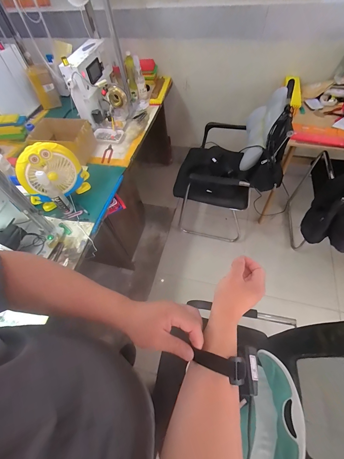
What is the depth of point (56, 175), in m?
0.916
